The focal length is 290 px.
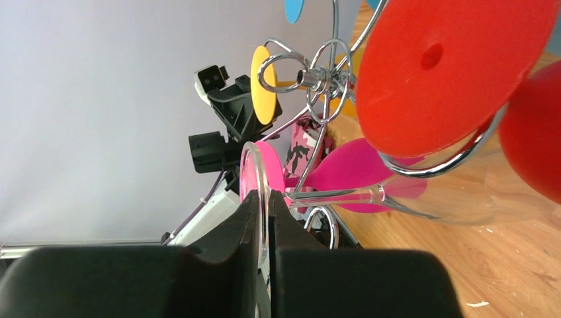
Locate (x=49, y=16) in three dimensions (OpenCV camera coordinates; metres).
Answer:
(-0.488, -0.302, 0.603)

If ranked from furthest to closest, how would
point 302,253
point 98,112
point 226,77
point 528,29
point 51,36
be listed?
point 98,112 > point 51,36 > point 226,77 > point 528,29 > point 302,253

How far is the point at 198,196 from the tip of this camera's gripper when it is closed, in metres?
0.79

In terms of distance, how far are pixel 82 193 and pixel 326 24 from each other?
822 mm

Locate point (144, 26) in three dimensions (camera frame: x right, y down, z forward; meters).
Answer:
(-0.312, -0.305, 0.660)

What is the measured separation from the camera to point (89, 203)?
80.6 cm

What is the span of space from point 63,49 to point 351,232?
787 mm

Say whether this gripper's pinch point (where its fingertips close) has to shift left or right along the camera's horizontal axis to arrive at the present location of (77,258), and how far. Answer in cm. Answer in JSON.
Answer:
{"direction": "left", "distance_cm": 1.7}

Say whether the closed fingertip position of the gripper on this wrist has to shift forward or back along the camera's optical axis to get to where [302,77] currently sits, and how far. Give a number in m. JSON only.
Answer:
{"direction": "forward", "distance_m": 0.041}

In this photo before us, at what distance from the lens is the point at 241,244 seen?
78 mm

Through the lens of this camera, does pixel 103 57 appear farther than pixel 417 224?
Yes

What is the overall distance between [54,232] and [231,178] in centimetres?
63.8

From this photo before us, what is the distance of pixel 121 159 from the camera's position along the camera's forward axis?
77.9cm

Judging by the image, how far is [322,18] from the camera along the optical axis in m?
0.76

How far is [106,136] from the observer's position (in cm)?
74.1

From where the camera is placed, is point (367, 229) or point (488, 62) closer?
point (488, 62)

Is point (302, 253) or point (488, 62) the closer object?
point (302, 253)

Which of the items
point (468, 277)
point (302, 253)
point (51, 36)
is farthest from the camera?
point (51, 36)

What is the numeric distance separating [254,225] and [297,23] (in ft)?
2.49

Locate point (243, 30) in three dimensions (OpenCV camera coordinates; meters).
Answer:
(-0.089, -0.324, 0.722)

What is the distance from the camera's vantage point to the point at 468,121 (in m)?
0.08

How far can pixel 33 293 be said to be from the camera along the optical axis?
0.03 meters

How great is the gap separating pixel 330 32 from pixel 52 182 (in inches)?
33.66

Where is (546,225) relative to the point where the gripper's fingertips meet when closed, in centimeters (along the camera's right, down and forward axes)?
(32.0, 6.0, 18.1)

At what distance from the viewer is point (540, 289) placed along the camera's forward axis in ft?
1.09

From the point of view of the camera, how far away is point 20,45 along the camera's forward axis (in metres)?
0.61

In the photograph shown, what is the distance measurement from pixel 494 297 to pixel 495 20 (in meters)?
0.44
